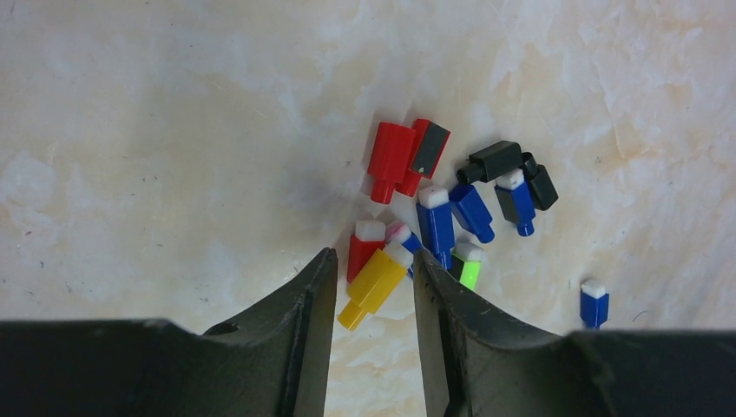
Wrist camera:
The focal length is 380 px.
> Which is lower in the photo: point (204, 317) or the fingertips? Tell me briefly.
Point (204, 317) is lower in the photo.
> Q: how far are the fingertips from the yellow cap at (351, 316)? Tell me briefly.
The separation between the fingertips and the yellow cap at (351, 316) measures 0.029 m.
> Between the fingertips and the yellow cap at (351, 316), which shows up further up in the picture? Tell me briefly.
In the picture, the fingertips appear further up.
